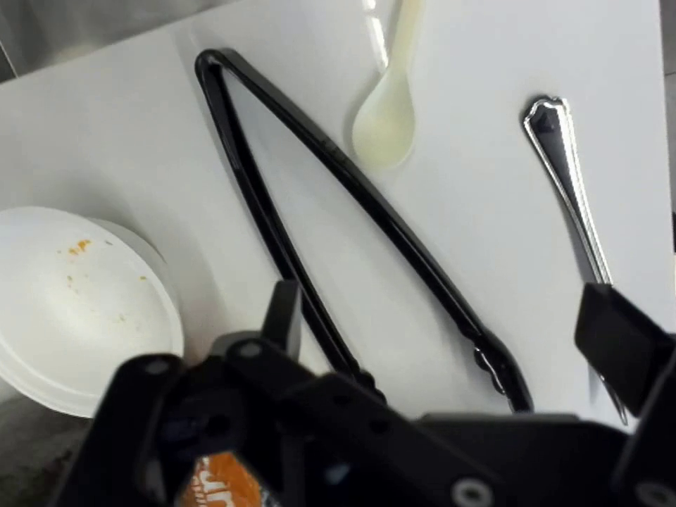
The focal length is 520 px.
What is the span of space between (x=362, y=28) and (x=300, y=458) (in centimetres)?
24.5

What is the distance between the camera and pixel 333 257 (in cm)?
34.0

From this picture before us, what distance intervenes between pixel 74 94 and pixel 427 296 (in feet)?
0.847

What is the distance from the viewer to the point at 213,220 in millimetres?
343

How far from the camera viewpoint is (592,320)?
15.1cm

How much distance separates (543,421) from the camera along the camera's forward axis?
9.6cm

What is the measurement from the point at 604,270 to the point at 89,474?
0.304 metres

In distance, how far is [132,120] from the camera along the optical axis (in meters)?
0.325

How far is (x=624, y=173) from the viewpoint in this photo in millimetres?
290

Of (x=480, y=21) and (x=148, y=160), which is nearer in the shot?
(x=480, y=21)

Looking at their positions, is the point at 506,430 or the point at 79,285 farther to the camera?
the point at 79,285

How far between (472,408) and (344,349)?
0.335 ft

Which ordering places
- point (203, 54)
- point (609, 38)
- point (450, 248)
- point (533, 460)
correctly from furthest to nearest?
point (450, 248) > point (203, 54) > point (609, 38) > point (533, 460)

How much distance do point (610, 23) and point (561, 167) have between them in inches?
2.97

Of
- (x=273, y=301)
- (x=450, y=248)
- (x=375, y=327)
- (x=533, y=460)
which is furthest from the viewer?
(x=375, y=327)

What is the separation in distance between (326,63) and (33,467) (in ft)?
1.020

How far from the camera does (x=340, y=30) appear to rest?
28.3cm

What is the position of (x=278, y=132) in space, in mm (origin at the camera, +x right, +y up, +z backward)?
(-36, 73, -312)

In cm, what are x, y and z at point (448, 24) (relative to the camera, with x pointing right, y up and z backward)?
(5.8, 12.1, -27.4)

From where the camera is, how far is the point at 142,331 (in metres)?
0.387

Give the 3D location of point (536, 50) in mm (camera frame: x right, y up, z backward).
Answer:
(104, 107, -272)

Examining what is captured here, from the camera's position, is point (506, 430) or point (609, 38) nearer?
point (506, 430)

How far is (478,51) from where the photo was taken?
0.907ft
